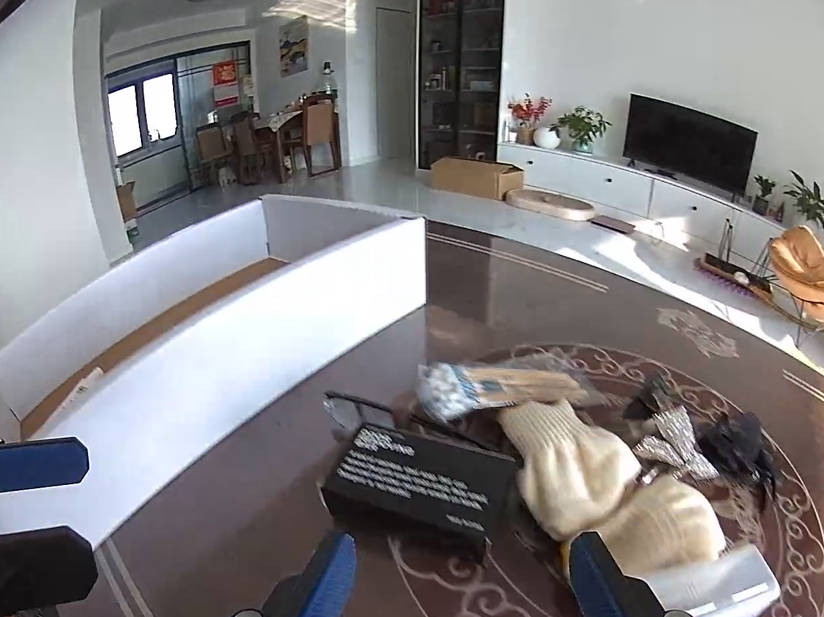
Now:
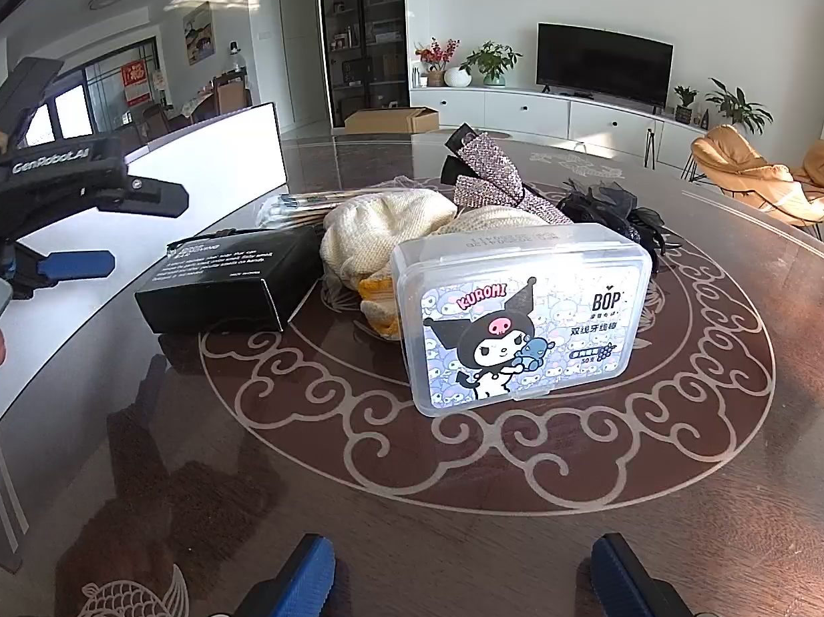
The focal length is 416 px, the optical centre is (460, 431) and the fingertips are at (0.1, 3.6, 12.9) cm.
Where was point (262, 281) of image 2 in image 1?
[485, 540]
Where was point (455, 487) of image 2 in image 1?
out of view
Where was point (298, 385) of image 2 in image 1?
out of view
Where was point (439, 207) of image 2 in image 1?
[629, 468]
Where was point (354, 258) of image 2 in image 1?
[561, 519]
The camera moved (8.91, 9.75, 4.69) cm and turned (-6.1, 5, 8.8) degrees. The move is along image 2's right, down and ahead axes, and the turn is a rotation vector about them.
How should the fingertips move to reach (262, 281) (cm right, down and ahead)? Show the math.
Same point in image 1: (485, 540)
Lens distortion: too large to triangulate
Estimated depth ≈ 16.4 cm
Right of the camera ≈ -9.0 cm
Down from the camera ≈ -6.8 cm
Offset = (right, down, depth) - fingertips = (-9.0, -6.8, 16.4) - (0.1, 3.6, 12.9) = (-9.1, -10.4, 3.5) cm
Between the fingers? no
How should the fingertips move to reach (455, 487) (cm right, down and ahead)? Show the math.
Same point in image 1: out of view, so can't triangulate
Estimated depth ≈ 13.4 cm
Right of the camera = (x - centre x) * depth / focal length = (455 - 460) * 13.4 / 416 = -0.2 cm
Down from the camera = (y - centre y) * depth / focal length = (487 - 431) * 13.4 / 416 = 1.8 cm
Offset = (right, down, depth) - fingertips = (-0.2, 1.8, 13.4) - (0.1, 3.6, 12.9) = (-0.3, -1.8, 0.5) cm
Between the fingers? maybe
